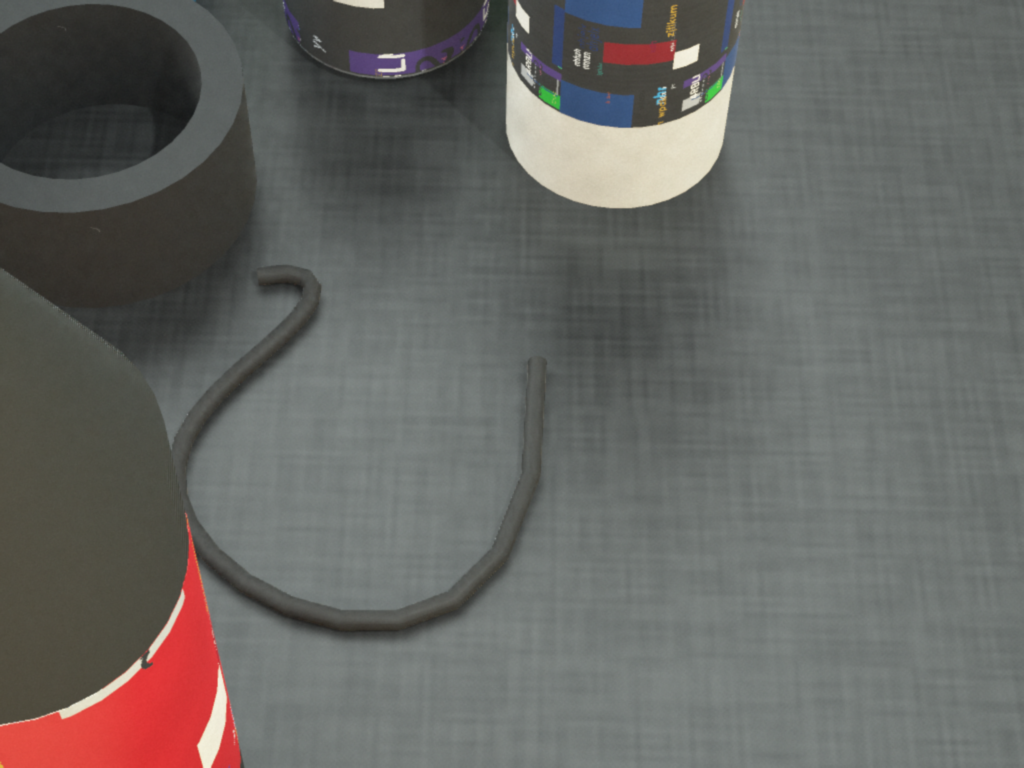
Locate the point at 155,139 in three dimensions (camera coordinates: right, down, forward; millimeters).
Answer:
(-123, -84, 676)

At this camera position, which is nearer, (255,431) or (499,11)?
(255,431)

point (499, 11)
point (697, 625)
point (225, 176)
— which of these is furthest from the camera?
point (499, 11)

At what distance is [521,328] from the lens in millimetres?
632

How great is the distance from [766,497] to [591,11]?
0.156 meters

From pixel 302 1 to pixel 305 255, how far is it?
0.305 ft

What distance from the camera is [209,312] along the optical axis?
63.4 cm

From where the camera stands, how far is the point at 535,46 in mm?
619

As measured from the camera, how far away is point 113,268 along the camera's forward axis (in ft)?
2.032

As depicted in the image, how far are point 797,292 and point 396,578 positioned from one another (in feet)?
0.549

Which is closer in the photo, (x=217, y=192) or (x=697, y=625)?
(x=697, y=625)

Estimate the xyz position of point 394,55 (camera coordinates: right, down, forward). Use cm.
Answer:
(-4.1, -11.4, 67.9)

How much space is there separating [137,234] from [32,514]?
10.63 inches

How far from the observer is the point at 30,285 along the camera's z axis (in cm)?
62.9

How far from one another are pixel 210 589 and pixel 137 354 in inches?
3.54

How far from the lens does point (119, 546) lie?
1.205ft

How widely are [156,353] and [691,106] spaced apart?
18.9 centimetres

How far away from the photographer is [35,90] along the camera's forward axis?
66.6 centimetres

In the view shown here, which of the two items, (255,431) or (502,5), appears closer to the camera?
(255,431)

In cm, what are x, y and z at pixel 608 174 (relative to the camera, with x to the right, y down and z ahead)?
(3.2, -6.9, 64.8)

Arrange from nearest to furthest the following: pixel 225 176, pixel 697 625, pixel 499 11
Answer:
pixel 697 625 < pixel 225 176 < pixel 499 11

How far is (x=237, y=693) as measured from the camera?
0.557 meters

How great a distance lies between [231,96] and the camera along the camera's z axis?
0.623 metres
